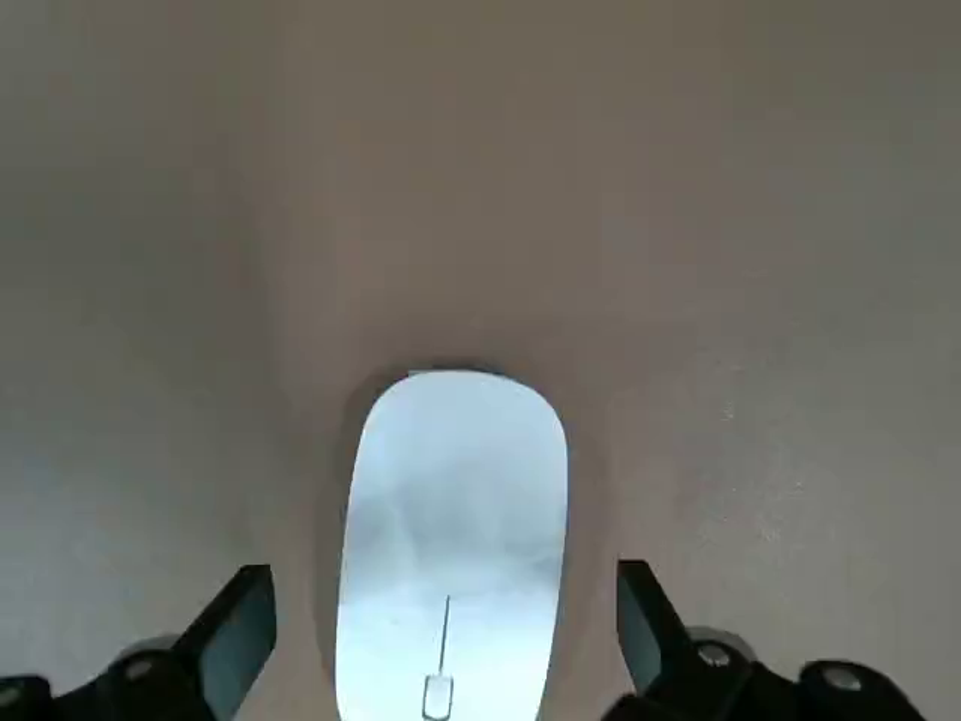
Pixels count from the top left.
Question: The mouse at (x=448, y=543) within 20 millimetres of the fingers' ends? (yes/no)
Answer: yes

